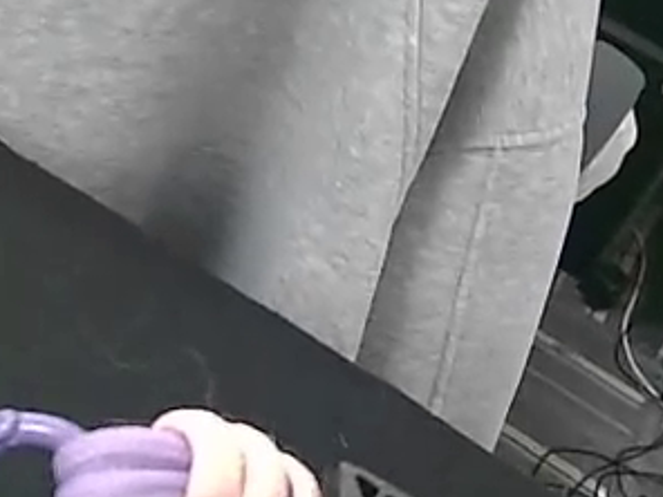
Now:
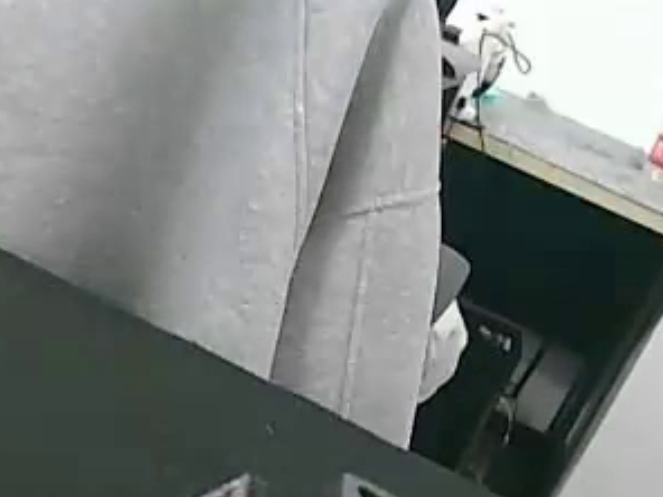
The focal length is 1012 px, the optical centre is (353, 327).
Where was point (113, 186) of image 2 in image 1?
[199, 105]
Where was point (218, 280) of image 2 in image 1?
[314, 222]
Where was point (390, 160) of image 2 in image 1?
[522, 95]
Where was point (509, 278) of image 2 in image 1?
out of view
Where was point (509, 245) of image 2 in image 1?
out of view
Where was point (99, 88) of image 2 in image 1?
out of view
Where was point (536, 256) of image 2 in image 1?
out of view
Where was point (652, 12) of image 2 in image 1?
out of view
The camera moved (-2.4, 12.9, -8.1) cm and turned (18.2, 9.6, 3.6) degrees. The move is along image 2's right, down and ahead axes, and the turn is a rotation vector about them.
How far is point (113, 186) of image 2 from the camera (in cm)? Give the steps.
Match in image 1: (199, 105)
Lens distortion: small
With the camera's turn undone = (199, 105) rotated by (-18.2, -9.6, -3.6) degrees = (18, 444)
Shift in y = 444 - 186 = 258 px
Pixels from centre = 444 - 327 = 117 px
Depth = (focal length * move down - pixels from centre * move ahead) / shift = (1012 * 12.9 - 117 * (-8.1)) / 258 = (13054.8 - (-947.7)) / 258 = 14002.5 / 258 = 54.3 cm
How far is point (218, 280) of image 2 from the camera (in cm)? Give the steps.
Match in image 1: (314, 222)
Lens distortion: small
With the camera's turn undone = (314, 222) rotated by (-18.2, -9.6, -3.6) degrees = (141, 557)
Shift in y = 557 - 280 = 277 px
Pixels from centre = 557 - 327 = 230 px
Depth = (focal length * move down - pixels from centre * move ahead) / shift = (1012 * 12.9 - 230 * (-8.1)) / 277 = (13054.8 - (-1863)) / 277 = 14917.8 / 277 = 53.9 cm
